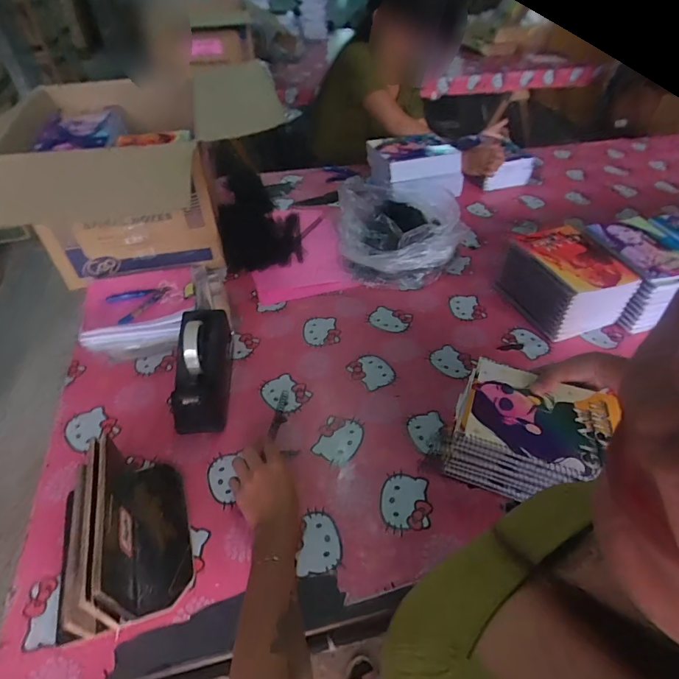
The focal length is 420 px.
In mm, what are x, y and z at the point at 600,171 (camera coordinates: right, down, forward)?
(973, -627, 1574)

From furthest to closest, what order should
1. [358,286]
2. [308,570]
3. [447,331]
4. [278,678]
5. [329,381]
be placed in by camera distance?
1. [358,286]
2. [447,331]
3. [329,381]
4. [308,570]
5. [278,678]

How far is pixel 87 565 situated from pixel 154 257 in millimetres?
666

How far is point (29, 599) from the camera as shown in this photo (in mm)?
522

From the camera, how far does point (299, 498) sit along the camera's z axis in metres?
0.613

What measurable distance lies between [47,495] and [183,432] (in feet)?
0.656

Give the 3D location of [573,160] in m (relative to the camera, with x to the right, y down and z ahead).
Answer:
(0.899, -0.686, 1.623)

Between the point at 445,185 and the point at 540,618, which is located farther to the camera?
the point at 445,185

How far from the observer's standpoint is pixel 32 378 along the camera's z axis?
2.045 meters

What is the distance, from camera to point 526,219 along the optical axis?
50.50 inches

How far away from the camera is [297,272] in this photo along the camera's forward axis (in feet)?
3.282

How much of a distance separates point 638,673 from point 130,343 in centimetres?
85.5

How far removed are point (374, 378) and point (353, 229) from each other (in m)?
0.383

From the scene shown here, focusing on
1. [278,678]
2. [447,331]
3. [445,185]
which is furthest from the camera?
[445,185]

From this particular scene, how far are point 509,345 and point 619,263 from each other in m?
0.281

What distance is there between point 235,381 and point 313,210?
66.1 cm

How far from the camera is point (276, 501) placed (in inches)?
22.24

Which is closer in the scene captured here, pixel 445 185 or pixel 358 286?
pixel 358 286

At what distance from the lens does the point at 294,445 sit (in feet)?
2.230

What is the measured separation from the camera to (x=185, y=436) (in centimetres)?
68.1

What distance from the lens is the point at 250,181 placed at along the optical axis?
1.315 m

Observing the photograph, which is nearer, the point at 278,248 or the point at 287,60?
the point at 278,248

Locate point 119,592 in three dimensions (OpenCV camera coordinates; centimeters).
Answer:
(-25.5, 29.4, 49.0)
